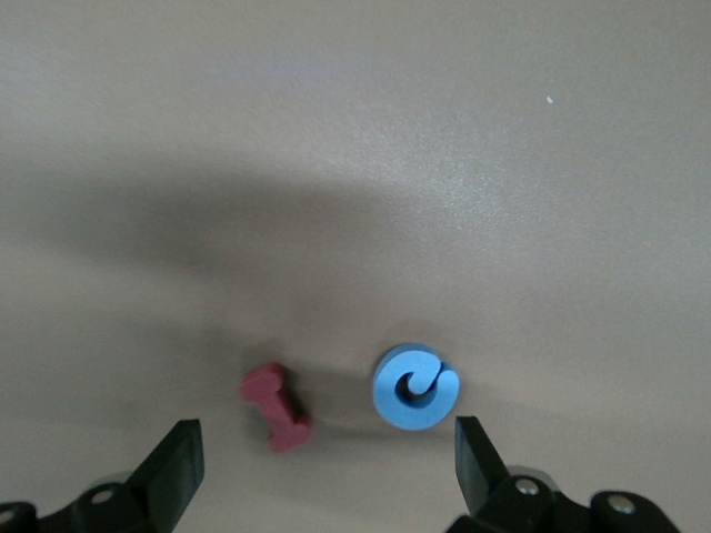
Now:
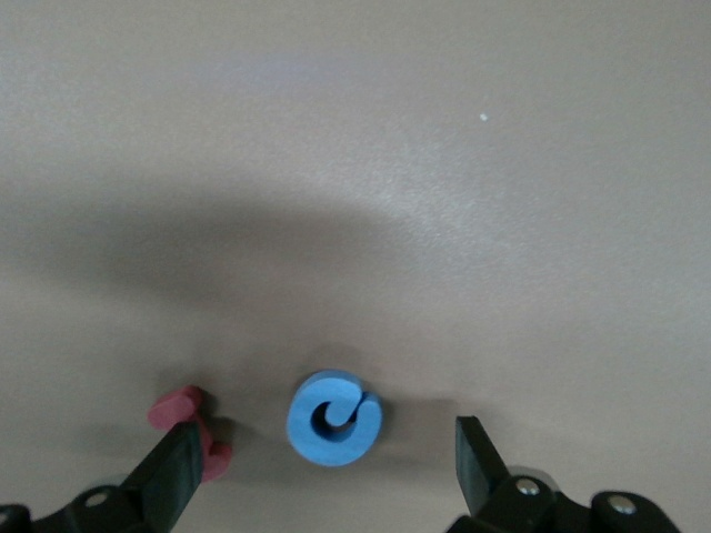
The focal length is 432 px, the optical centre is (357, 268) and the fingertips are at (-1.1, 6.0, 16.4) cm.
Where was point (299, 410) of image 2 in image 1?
[384, 381]
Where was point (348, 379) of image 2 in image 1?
[428, 351]
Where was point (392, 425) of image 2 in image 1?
[469, 392]
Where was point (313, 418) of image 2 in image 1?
[397, 387]
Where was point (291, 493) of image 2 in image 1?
[374, 455]
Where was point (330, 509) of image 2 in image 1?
[412, 467]
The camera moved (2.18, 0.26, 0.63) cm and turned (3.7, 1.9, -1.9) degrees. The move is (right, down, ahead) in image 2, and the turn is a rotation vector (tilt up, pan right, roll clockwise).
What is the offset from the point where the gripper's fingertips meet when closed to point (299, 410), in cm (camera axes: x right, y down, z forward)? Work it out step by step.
In image 1: (384, 381)
Lens distortion: small
Corrected for the turn = (384, 381) rotated by (-3.7, -1.9, 1.9) degrees = (366, 412)
Shift in x = 366 - 299 = 67 px
Pixels from centre = 366 - 357 = 9 px
Depth = (focal length × move right - pixels from centre × move ahead) / shift = (432 × 2.18 - 9 × 0.63) / 67 = (941.76 - 5.67) / 67 = 936.09 / 67 = 14.0 cm
Right of the camera = (x - centre x) × depth / focal length = (299 - 357) × 14.0 / 432 = -1.9 cm
Down from the camera = (y - centre y) × depth / focal length = (410 - 268) × 14.0 / 432 = 4.6 cm
From the fingertips = (right, down, depth) - fingertips = (-1.9, 4.6, 14.0) - (-1.1, 6.0, 16.4) = (-0.8, -1.4, -2.4) cm
Would closing now pinch that exact spot? maybe
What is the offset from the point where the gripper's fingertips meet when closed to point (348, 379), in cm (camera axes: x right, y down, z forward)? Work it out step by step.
In image 1: (428, 351)
Lens distortion: small
Corrected for the turn = (428, 351) rotated by (-3.7, -1.9, 1.9) degrees = (411, 382)
Shift in x = 411 - 348 = 63 px
Pixels from centre = 411 - 357 = 54 px
Depth = (focal length × move right - pixels from centre × move ahead) / shift = (432 × 2.18 - 54 × 0.63) / 63 = (941.76 - 34.02) / 63 = 907.74 / 63 = 14.4 cm
Right of the camera = (x - centre x) × depth / focal length = (348 - 357) × 14.4 / 432 = -0.3 cm
Down from the camera = (y - centre y) × depth / focal length = (379 - 268) × 14.4 / 432 = 3.7 cm
From the fingertips = (right, down, depth) - fingertips = (-0.3, 3.7, 14.4) - (-1.1, 6.0, 16.4) = (0.8, -2.3, -2.0) cm
Would closing now pinch that exact spot? no
